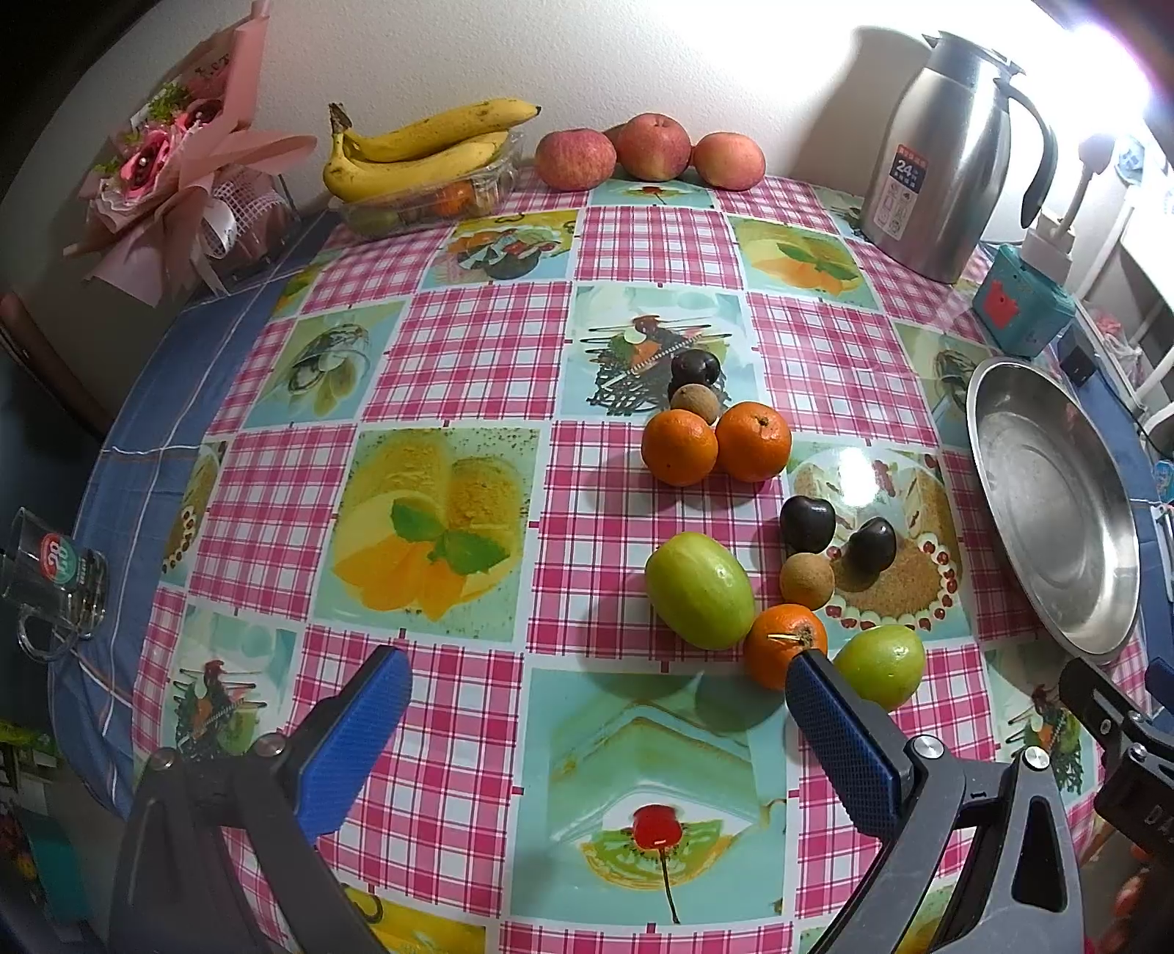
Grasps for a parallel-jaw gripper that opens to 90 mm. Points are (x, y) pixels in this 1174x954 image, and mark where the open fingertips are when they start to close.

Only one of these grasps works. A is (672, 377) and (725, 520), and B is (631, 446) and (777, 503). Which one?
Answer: B

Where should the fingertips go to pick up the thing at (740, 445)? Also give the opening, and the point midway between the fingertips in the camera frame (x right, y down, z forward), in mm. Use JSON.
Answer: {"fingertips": [[639, 423], [793, 492]], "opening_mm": 86, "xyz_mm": [61, -30, 220]}

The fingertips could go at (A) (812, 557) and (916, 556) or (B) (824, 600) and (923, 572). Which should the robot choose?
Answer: A

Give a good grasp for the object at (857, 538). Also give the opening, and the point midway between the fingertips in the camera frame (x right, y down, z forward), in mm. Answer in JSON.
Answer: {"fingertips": [[843, 514], [891, 590]], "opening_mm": 47, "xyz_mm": [138, 18, 198]}

